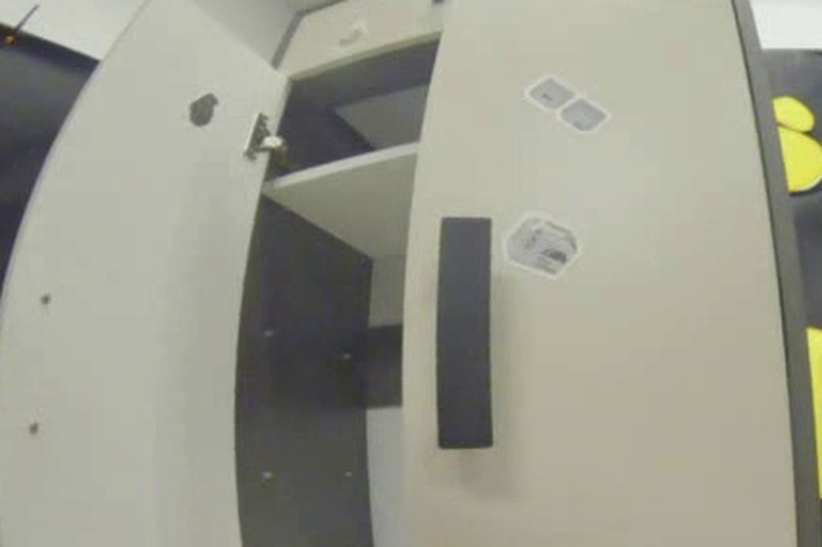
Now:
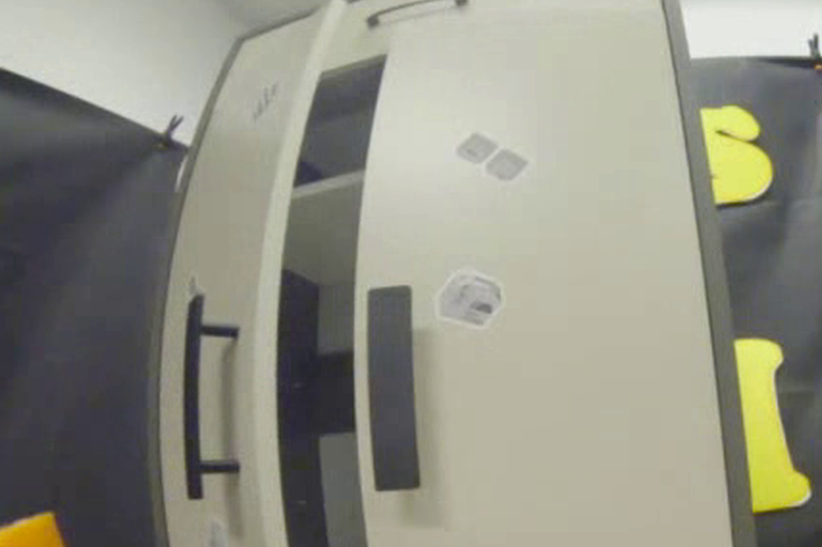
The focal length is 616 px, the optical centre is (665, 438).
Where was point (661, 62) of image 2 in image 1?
[729, 43]
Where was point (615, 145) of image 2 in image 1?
[686, 121]
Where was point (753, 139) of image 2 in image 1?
[808, 131]
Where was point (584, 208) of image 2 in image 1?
[655, 181]
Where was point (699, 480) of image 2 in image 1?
[768, 459]
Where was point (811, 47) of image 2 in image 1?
out of view
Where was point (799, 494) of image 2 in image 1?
out of view
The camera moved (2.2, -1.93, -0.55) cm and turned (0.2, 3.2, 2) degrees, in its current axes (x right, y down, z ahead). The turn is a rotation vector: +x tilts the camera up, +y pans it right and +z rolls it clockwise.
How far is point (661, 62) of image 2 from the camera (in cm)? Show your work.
Match in image 1: (729, 43)
Lens distortion: too large to triangulate
Depth by eye ~ 43.1 cm
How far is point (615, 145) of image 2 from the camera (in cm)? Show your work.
Match in image 1: (686, 121)
Lens distortion: too large to triangulate
Depth by eye ~ 42.3 cm
